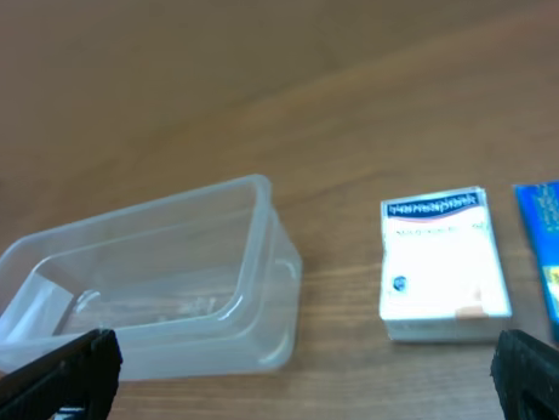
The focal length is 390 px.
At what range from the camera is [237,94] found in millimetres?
666

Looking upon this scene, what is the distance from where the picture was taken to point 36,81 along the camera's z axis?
72.2 cm

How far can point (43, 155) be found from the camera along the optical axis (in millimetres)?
858

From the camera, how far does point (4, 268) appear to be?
0.42 m

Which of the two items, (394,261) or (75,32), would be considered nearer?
(394,261)

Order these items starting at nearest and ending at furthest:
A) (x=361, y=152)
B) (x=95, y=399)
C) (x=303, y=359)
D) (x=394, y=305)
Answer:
(x=95, y=399) → (x=394, y=305) → (x=303, y=359) → (x=361, y=152)

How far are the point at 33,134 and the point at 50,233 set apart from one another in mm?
516

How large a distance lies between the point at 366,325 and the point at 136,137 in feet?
2.03

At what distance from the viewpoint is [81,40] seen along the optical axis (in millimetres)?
646

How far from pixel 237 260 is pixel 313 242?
3.20 inches

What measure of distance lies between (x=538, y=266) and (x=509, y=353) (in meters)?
0.20

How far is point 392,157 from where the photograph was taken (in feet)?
1.37

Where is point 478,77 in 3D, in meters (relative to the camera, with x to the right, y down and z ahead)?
(0.232, -0.155, 0.443)

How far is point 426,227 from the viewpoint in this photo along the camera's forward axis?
29.1cm

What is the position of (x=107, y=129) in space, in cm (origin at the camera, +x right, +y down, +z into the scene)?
(-33.0, -15.6, 77.3)

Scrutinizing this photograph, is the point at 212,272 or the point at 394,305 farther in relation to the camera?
the point at 212,272

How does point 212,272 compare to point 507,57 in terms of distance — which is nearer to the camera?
point 212,272

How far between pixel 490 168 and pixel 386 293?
17.2 centimetres

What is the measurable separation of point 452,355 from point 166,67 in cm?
59.8

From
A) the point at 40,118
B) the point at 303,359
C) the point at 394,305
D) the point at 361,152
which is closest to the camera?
the point at 394,305

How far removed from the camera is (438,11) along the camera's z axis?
51.7 cm

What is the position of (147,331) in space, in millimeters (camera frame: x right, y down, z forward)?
(-86, 80, 263)

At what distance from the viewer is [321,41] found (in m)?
0.58
